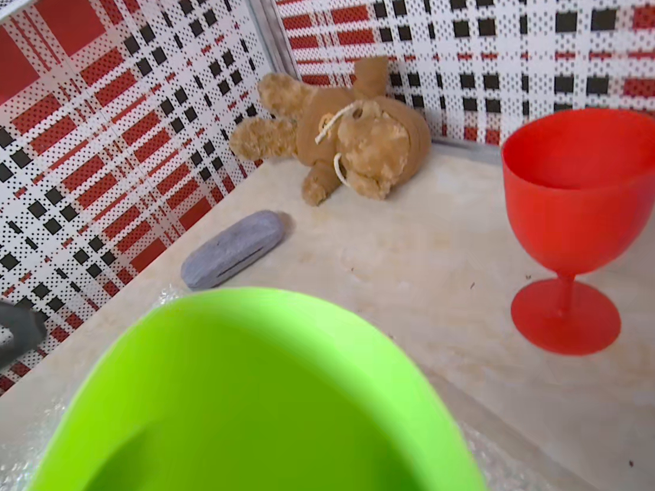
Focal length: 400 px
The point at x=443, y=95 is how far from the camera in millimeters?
619
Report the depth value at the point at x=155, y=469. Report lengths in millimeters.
87
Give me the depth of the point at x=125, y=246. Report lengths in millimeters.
648
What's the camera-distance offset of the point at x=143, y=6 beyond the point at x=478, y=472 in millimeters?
475
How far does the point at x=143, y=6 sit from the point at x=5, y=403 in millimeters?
597
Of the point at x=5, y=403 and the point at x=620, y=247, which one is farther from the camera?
point at x=5, y=403
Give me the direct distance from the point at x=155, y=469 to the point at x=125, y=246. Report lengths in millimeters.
647
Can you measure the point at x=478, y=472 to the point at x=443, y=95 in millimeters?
609
